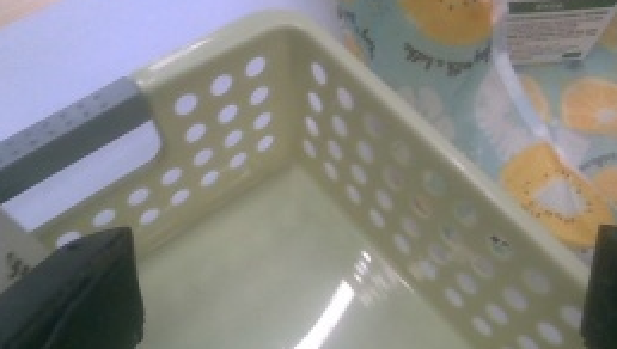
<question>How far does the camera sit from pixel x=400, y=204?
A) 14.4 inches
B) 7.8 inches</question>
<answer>B) 7.8 inches</answer>
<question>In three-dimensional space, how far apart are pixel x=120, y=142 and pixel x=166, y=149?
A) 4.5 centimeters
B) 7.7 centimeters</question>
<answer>B) 7.7 centimeters</answer>
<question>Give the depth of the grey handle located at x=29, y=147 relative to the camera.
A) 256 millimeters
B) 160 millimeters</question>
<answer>B) 160 millimeters</answer>
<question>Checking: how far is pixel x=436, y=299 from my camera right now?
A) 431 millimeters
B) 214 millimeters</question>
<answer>B) 214 millimeters</answer>
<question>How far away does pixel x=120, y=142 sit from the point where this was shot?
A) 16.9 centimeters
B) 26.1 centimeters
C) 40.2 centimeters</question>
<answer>B) 26.1 centimeters</answer>
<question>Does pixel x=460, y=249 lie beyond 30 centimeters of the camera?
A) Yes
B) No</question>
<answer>B) No</answer>
